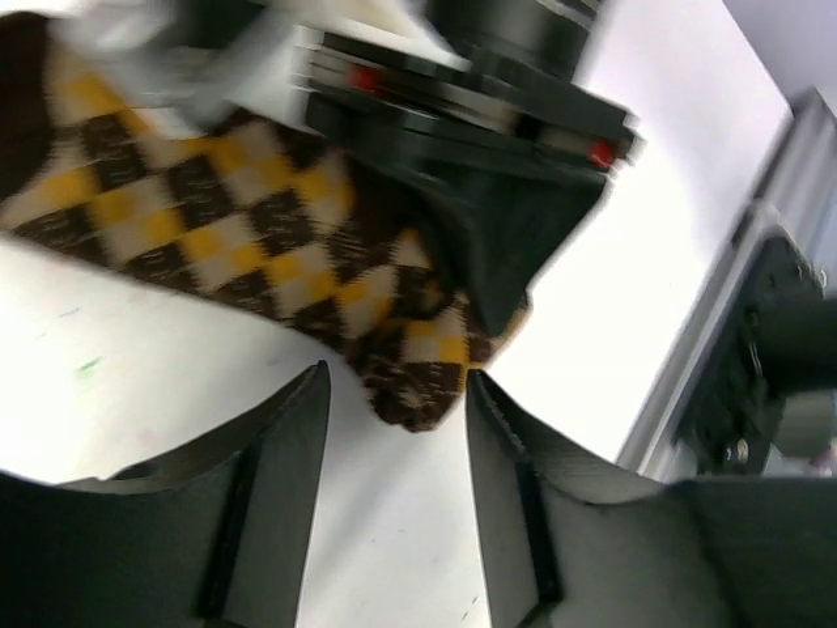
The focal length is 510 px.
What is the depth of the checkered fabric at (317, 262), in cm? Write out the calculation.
Real size ≈ 18.2 cm
Edge pixels: (57, 133), (493, 350)
Size in the image = √((493 - 57)² + (350 - 133)²) = 487 px
Depth = focal length · real size / size in the image = 510 · 18.2 / 487 = 19.1 cm
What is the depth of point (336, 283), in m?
0.206
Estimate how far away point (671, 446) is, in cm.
30.1
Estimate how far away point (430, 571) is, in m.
0.220
